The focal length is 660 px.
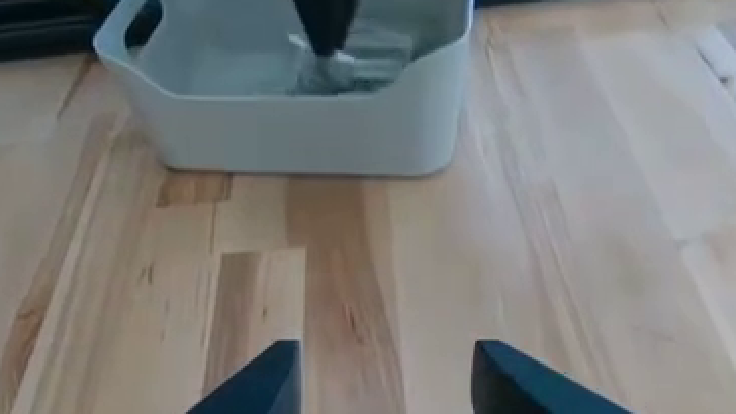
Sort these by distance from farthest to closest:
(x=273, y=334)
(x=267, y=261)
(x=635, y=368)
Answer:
(x=267, y=261) > (x=273, y=334) > (x=635, y=368)

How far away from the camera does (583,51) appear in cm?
44.2

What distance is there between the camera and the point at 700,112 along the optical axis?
1.274ft

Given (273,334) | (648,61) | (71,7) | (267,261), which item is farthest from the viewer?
(71,7)

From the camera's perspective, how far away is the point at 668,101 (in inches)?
15.62

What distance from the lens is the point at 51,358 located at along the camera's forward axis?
298 millimetres

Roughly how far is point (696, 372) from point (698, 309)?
33 millimetres

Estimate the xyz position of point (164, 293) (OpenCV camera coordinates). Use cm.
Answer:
(-10.2, 4.4, 32.1)

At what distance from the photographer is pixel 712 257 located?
12.30 inches

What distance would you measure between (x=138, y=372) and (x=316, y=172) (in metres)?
0.15

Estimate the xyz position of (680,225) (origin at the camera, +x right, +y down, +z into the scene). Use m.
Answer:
(0.153, 0.009, 0.328)

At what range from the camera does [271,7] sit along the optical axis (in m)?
0.45

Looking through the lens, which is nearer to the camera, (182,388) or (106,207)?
(182,388)

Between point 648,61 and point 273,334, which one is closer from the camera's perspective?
point 273,334

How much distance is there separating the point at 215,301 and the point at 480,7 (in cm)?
30.5

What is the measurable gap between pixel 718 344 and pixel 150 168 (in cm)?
31.3

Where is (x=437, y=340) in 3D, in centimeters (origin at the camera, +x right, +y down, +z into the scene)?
(3.1, 6.0, 29.0)

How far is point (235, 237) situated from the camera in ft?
1.14

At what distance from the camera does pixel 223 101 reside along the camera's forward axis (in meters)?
0.34

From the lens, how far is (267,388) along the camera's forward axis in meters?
0.08

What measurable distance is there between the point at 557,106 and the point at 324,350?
0.21 m

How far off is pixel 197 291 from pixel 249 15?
218mm
